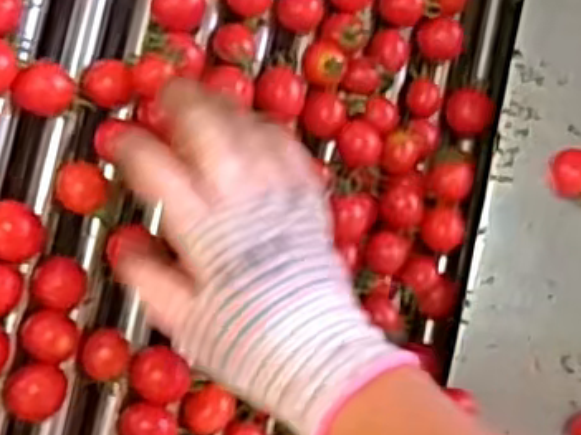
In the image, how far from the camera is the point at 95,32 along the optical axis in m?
0.55

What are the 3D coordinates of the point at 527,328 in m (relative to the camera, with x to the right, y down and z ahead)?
(0.143, 0.066, 0.590)

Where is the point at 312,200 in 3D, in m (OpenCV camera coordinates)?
(0.012, -0.009, 0.508)

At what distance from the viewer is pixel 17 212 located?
20.31 inches

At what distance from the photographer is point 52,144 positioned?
541mm

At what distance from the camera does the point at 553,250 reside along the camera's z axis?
0.60 meters

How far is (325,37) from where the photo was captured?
1.911ft

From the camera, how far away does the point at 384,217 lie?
0.58 meters

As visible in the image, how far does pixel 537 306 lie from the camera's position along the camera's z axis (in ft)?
1.94

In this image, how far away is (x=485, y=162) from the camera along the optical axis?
1.981 feet

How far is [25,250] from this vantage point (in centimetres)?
51.7

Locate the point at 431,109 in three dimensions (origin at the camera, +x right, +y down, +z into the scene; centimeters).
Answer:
(8.9, -6.8, 61.6)
